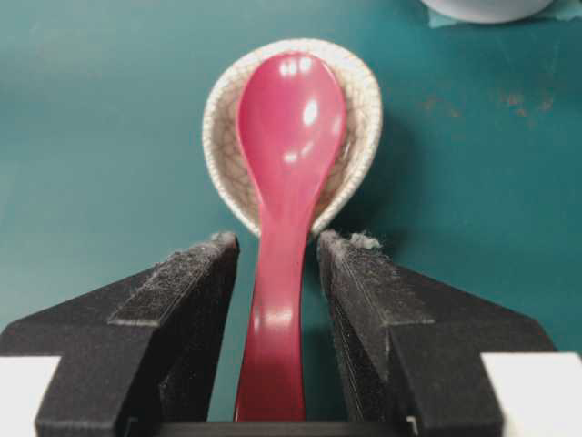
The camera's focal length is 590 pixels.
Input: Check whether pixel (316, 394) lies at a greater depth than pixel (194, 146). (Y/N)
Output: N
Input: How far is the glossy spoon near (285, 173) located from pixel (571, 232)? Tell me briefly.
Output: 0.098 metres or so.
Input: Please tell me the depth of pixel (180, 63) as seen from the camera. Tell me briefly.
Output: Pixel (180, 63) sits about 0.268 metres away.
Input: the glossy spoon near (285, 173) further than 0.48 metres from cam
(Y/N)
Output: N
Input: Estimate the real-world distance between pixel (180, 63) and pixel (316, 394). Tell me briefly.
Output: It's about 0.163 metres.
